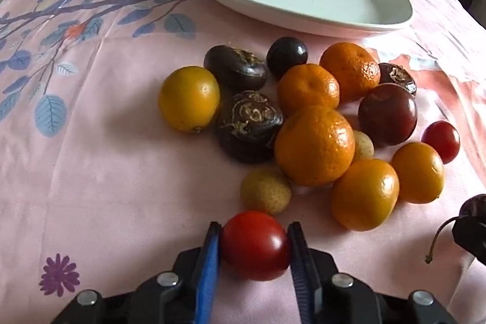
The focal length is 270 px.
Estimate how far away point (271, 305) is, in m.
0.111
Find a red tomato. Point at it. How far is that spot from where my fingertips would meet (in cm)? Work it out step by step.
Where the fingertips would meet: at (253, 230), depth ~ 13.1 cm
Red tomato: at (256, 244), depth ~ 10.4 cm
Ahead = object depth - fingertip depth = 10.4 - 13.1 = -2.7 cm
Right of the fingertips ~ 0.1 cm
Down from the fingertips ~ -0.1 cm
Distance = sqrt(ahead**2 + right**2 + down**2) = sqrt((-2.7)**2 + 0.1**2 + (-0.1)**2) = 2.7 cm
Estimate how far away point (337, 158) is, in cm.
11.9
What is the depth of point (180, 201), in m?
0.135
